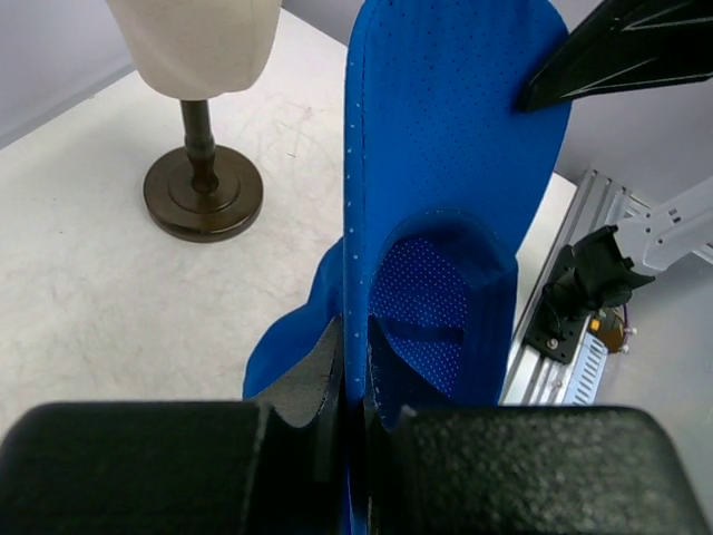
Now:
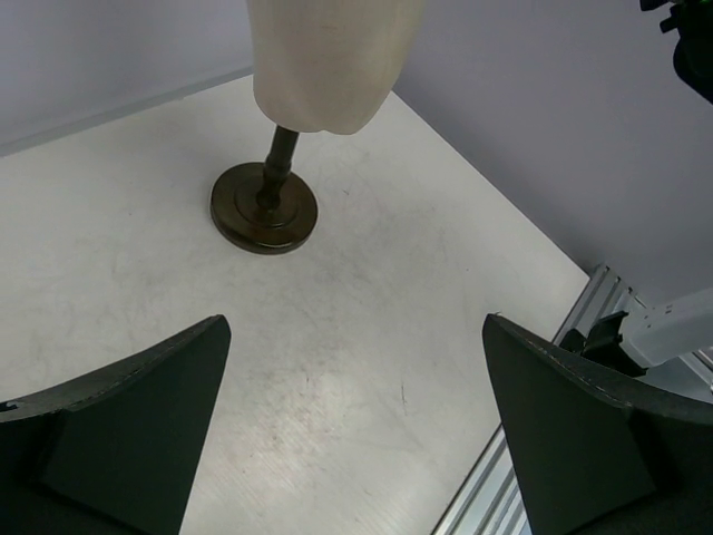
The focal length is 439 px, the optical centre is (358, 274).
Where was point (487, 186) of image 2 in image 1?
hidden
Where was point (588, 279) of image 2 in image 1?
[576, 188]
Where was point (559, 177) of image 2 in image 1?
hidden
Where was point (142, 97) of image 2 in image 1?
[50, 104]
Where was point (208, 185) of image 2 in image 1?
[139, 183]
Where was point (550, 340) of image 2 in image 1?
[543, 263]
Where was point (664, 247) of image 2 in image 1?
[651, 135]
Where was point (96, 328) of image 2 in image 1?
[47, 359]
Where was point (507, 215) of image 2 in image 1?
hidden
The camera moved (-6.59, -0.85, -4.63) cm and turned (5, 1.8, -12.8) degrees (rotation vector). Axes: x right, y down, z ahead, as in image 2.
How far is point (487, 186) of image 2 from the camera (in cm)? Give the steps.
Match in image 1: hidden, so can't triangulate
Depth by eye: about 86.6 cm
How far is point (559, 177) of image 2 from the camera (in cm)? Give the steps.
Match in image 1: hidden, so can't triangulate
Depth by eye: about 84.9 cm
